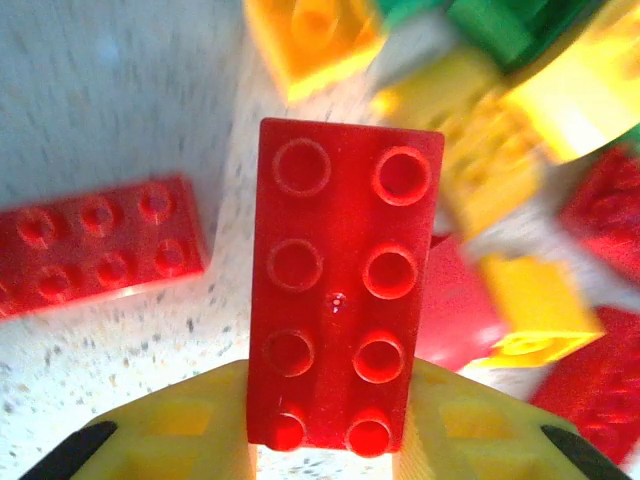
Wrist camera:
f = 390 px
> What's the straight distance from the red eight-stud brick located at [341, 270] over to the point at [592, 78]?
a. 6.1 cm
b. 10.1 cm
b.
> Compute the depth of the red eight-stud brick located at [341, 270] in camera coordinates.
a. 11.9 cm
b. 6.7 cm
b.
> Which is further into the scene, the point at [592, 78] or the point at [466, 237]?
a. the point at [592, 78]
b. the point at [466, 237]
b.
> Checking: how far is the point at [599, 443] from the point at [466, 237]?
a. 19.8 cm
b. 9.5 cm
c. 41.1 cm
b.
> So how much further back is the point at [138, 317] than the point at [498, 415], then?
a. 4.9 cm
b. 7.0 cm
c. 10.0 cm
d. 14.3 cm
b.
